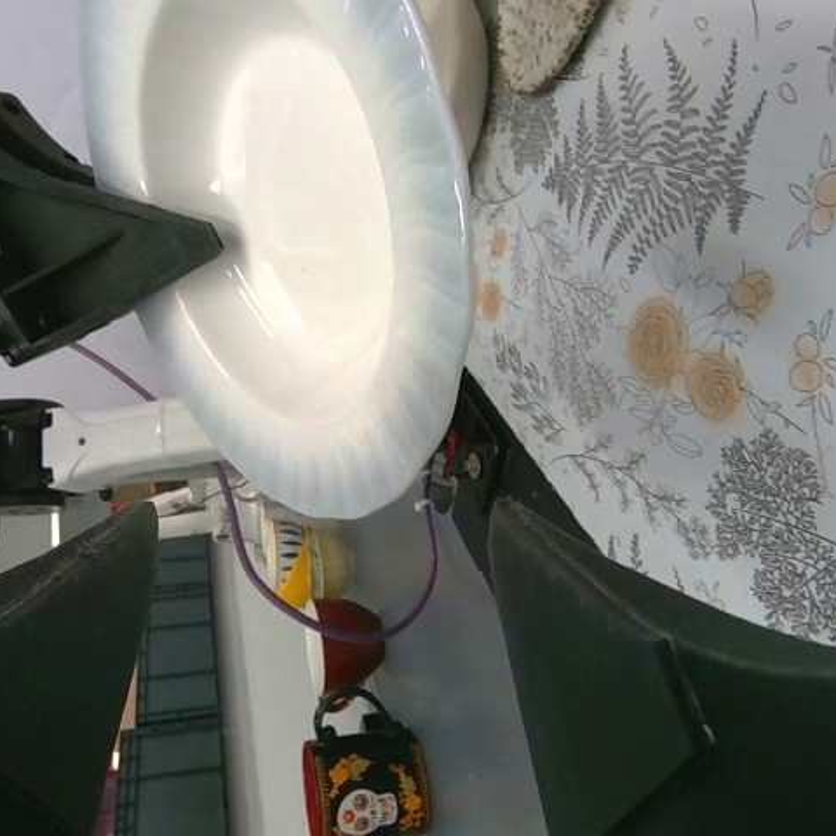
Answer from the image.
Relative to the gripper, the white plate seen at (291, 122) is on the left.
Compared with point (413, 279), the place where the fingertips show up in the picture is lower.
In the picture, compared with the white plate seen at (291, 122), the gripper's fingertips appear lower.
